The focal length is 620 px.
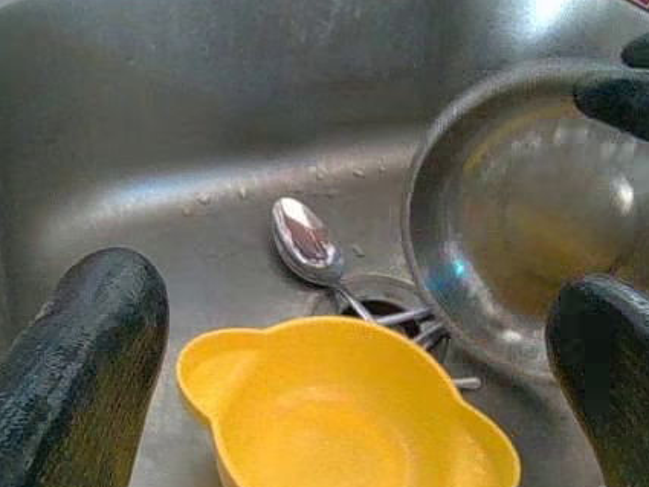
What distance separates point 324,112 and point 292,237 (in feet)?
0.32

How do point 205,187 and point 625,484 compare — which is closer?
point 625,484

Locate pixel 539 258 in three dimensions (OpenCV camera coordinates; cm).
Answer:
(11.0, 0.8, 31.9)

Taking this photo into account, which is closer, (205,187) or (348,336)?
(348,336)

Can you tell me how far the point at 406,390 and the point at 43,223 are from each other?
0.22 m

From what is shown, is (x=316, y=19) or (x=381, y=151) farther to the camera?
(x=381, y=151)

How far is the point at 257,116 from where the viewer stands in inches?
16.04

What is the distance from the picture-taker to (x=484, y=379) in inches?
14.01

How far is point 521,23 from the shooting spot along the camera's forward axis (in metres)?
0.43

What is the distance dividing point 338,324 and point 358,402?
38 millimetres

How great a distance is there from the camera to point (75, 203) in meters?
0.36

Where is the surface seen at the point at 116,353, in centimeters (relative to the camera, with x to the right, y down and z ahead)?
(-2.7, 1.4, 7.8)

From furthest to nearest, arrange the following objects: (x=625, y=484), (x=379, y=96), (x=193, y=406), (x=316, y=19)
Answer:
1. (x=379, y=96)
2. (x=316, y=19)
3. (x=193, y=406)
4. (x=625, y=484)

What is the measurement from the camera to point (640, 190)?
0.952ft

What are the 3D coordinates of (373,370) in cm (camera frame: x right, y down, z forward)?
(2.2, 6.0, 28.8)

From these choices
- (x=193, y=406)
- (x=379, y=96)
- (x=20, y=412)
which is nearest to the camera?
(x=20, y=412)

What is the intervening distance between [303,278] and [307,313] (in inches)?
1.10

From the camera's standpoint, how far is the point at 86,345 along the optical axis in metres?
0.07

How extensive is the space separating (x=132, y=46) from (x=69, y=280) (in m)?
0.28

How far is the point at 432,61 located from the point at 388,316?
0.19 m

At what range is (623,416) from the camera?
0.08 meters

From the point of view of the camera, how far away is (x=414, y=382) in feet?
0.92

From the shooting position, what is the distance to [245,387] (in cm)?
26.4
